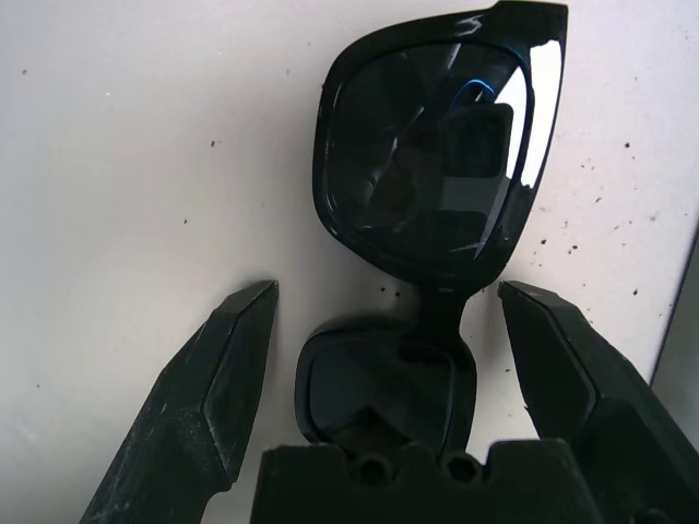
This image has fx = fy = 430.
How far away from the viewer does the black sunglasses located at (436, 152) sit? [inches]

4.0in

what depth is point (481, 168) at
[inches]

4.0in

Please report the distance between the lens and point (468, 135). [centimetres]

10.1cm

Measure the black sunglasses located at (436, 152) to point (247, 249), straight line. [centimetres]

5.3cm

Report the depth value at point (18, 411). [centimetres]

12.1cm

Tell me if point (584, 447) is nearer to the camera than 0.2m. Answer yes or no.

yes

